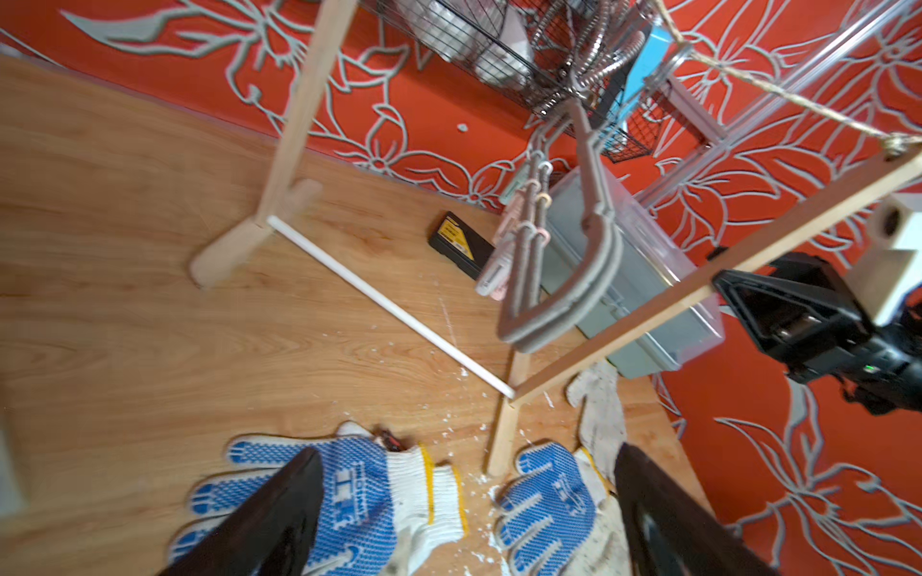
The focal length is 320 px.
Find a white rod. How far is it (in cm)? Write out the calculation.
Location: (289, 233)
Endpoints: (268, 217), (513, 395)
Size in pixels = √((513 − 268)² + (395 − 217)²) = 303 px
Actual size ≈ 41.7 cm
Depth = focal length × actual size / size in pixels = 320 × 41.7 / 303 = 44.0 cm
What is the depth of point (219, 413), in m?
0.31
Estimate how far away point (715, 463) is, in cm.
71.2
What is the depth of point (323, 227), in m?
0.48
